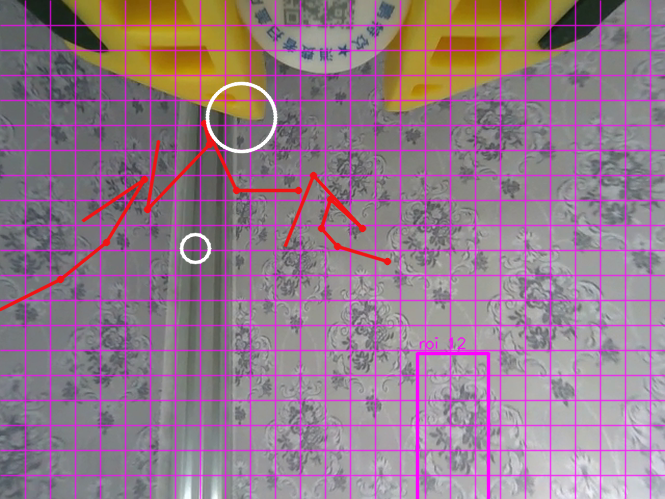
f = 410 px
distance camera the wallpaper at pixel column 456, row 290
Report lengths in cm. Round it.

27 cm

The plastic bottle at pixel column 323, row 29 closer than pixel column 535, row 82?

yes

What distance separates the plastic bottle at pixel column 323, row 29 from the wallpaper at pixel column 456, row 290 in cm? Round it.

23 cm

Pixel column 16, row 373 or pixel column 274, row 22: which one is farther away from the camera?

pixel column 16, row 373

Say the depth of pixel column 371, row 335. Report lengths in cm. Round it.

29 cm

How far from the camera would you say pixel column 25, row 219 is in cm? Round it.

25 cm

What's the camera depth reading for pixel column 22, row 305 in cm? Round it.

24 cm

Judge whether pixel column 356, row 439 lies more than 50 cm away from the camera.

no

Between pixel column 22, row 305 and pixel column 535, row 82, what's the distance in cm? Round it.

36 cm

